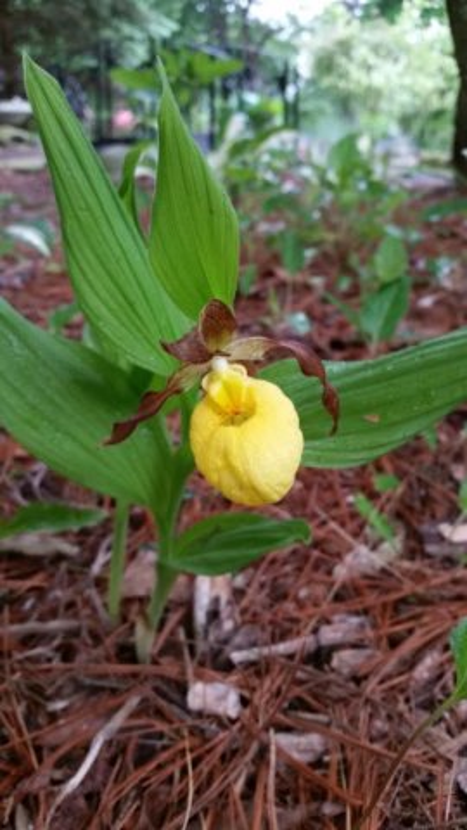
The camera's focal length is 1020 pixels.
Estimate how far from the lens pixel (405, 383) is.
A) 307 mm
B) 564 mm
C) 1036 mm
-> A) 307 mm
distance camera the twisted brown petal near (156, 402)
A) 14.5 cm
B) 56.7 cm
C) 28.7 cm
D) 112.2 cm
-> C) 28.7 cm
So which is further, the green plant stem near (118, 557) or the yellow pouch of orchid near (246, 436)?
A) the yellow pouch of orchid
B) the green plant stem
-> B) the green plant stem
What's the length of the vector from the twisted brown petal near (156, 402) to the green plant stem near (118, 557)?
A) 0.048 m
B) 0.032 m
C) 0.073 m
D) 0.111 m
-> D) 0.111 m
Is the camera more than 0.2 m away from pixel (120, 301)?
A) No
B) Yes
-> B) Yes
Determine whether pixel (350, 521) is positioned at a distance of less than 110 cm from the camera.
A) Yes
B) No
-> A) Yes
